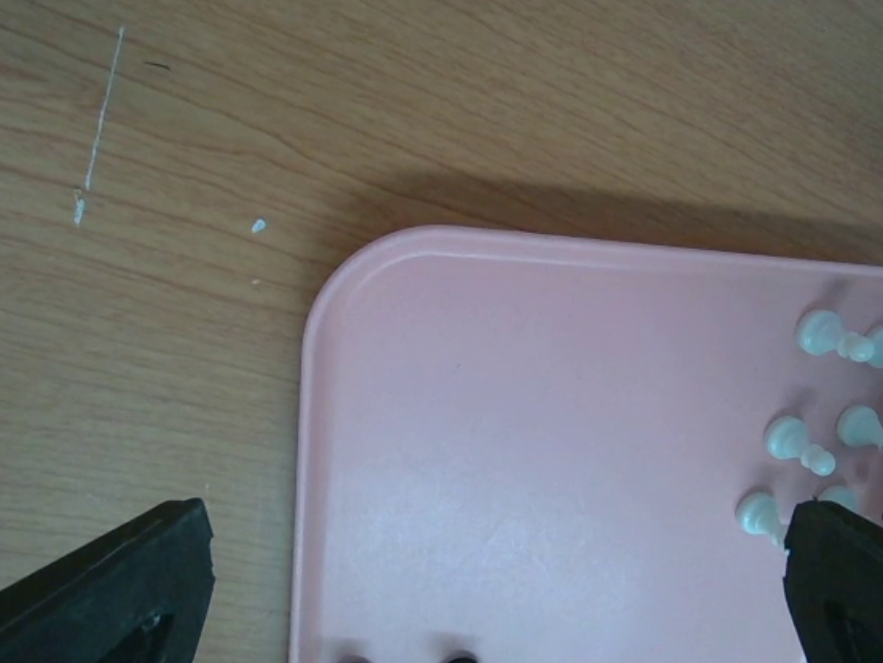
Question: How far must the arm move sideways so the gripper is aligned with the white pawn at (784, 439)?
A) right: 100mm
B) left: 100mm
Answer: A

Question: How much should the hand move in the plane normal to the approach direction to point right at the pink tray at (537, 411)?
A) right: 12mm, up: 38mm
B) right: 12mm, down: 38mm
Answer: B

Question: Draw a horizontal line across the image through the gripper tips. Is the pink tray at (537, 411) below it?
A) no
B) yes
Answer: A

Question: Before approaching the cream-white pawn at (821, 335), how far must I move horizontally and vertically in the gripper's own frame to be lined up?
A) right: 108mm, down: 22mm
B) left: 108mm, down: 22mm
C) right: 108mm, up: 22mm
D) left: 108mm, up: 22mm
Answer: A

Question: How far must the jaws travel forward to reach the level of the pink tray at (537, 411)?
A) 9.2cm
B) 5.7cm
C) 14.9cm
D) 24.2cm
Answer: A

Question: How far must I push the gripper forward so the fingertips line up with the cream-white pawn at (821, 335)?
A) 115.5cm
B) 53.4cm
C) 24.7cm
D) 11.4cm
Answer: D

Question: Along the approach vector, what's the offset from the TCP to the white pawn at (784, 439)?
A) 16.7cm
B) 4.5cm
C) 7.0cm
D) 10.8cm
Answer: D

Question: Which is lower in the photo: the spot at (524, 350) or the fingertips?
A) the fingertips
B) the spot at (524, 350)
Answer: A

